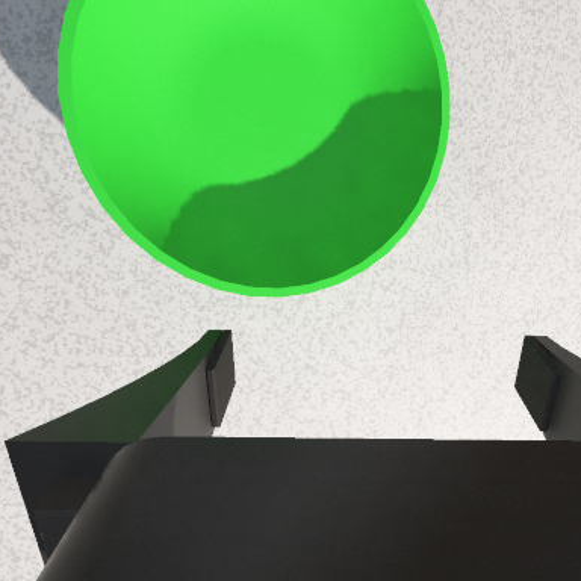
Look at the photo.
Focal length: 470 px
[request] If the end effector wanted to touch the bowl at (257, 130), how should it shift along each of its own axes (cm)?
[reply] left: 3.6 centimeters; up: 4.4 centimeters; forward: 7.3 centimeters
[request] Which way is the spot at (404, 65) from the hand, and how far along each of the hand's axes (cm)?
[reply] right: 1.3 centimeters; up: 6.4 centimeters; forward: 7.8 centimeters
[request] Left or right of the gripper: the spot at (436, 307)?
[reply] right
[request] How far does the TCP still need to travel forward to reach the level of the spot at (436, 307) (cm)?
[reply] 8.7 centimeters
